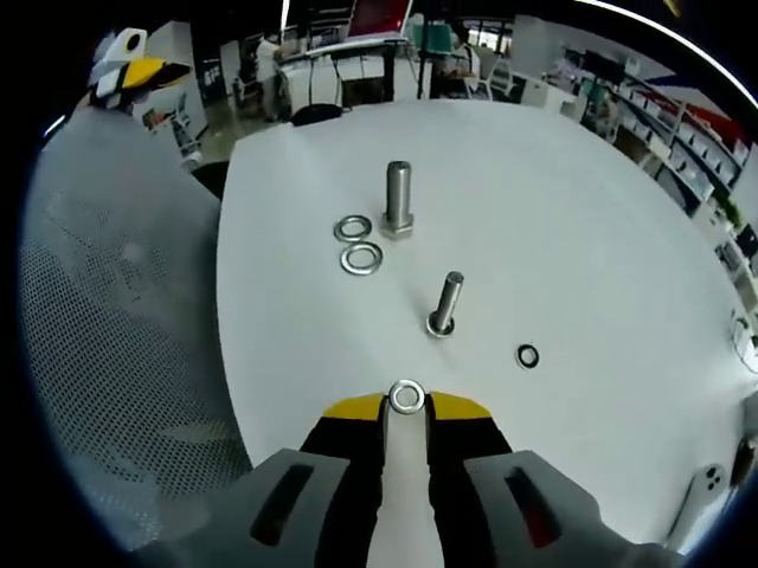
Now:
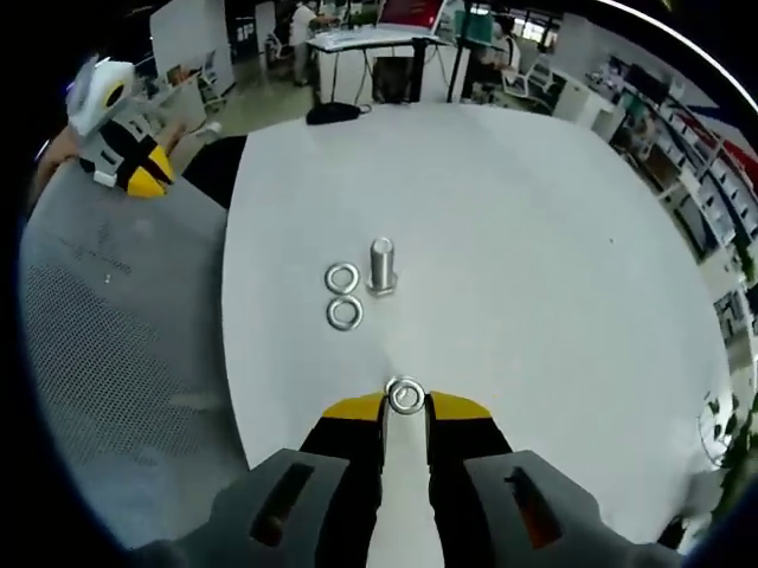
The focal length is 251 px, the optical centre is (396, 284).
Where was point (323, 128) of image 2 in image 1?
[309, 127]
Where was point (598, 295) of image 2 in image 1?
[606, 229]
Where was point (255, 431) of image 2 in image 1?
[258, 418]
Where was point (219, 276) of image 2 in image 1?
[212, 260]
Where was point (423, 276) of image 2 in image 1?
[438, 218]
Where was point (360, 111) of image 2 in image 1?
[342, 111]
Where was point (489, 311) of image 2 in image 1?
[513, 243]
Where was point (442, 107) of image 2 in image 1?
[418, 102]
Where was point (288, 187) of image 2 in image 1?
[282, 171]
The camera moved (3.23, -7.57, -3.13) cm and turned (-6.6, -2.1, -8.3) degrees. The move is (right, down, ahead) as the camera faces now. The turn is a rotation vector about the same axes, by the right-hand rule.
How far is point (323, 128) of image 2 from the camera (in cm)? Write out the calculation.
Same point in image 1: (309, 127)
Lens distortion: too large to triangulate
Estimated depth ≈ 40.7 cm
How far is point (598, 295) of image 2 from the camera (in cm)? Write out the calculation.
Same point in image 1: (606, 229)
Lens distortion: too large to triangulate
Estimated depth ≈ 26.5 cm
